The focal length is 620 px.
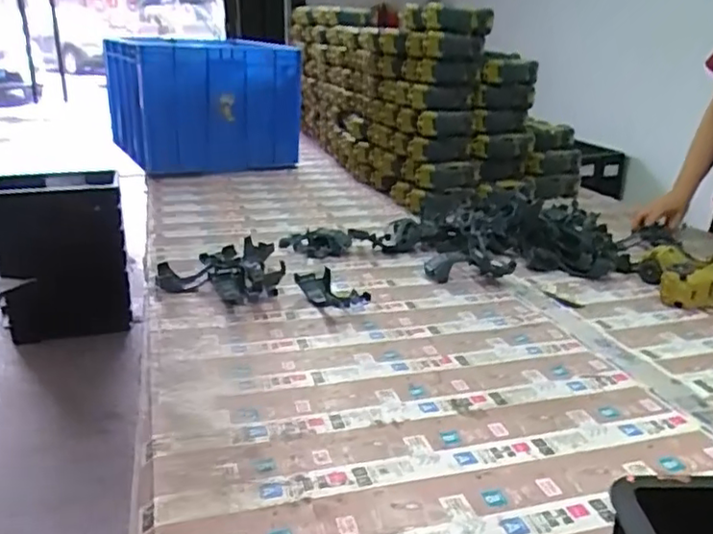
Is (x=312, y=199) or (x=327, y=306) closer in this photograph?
(x=327, y=306)

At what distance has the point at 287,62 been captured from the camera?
1971 millimetres

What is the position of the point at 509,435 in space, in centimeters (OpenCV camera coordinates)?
(15.9, 17.5, 64.4)

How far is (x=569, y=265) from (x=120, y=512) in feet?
3.94

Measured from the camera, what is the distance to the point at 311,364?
789 mm

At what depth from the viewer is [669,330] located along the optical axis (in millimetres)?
901

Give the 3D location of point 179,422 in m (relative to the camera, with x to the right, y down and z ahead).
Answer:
(-0.188, 0.165, 0.657)

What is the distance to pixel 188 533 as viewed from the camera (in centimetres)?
50.6

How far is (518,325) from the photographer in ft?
3.02

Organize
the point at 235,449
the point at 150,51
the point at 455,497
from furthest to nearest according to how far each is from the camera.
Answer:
the point at 150,51 > the point at 235,449 > the point at 455,497

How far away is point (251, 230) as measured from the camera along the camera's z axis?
134.4cm

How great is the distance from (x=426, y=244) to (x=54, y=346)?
1780mm

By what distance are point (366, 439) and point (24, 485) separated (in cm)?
150.2

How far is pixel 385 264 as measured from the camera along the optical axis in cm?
118.6

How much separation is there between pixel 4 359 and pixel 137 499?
2080mm

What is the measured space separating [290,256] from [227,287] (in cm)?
19.8

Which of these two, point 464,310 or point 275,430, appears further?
point 464,310

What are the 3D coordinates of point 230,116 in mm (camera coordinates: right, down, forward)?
(-401, -477, 1966)

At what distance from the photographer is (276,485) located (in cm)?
56.0

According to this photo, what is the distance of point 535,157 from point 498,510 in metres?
1.29

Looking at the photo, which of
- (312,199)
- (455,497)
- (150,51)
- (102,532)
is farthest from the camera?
(150,51)

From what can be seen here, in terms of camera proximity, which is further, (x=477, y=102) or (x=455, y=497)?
(x=477, y=102)

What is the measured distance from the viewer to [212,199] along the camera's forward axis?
5.306 ft
